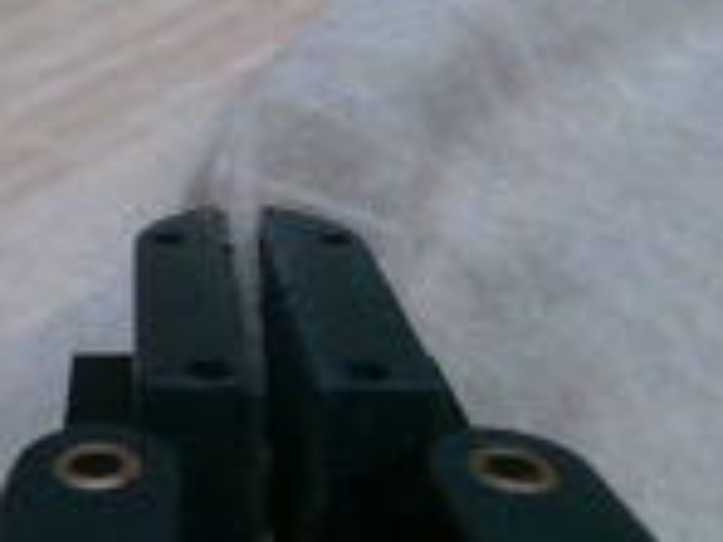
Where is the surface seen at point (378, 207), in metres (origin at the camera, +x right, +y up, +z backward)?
(0.001, 0.007, -0.114)

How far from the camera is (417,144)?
0.12m

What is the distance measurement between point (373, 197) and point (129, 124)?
3.8 centimetres

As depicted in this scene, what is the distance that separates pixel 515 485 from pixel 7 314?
0.07 m

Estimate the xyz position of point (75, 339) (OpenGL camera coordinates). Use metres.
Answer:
(-0.032, -0.008, -0.118)

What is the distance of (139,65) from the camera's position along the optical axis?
0.14 m

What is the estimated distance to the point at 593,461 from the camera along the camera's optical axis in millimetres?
104

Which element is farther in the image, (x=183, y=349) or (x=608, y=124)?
(x=608, y=124)

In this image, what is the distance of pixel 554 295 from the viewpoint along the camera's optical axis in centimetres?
11.4

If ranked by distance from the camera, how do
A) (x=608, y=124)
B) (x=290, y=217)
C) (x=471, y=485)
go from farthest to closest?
(x=608, y=124)
(x=290, y=217)
(x=471, y=485)

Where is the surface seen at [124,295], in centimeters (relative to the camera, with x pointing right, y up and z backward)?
(-2.7, -0.3, -12.0)

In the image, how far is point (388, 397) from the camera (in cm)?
7.8

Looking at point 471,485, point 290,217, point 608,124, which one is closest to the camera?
point 471,485

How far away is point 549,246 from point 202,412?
5.2 centimetres

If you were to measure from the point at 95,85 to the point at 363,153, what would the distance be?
0.138 ft

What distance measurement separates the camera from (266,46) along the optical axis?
0.472 ft

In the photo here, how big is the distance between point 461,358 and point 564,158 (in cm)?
3.3

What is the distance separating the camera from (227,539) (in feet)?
0.26

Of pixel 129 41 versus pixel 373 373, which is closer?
pixel 373 373

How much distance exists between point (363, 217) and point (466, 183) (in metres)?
0.01

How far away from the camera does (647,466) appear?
4.10 inches

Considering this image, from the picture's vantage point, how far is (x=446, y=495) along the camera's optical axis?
7.2cm

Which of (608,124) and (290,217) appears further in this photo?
(608,124)
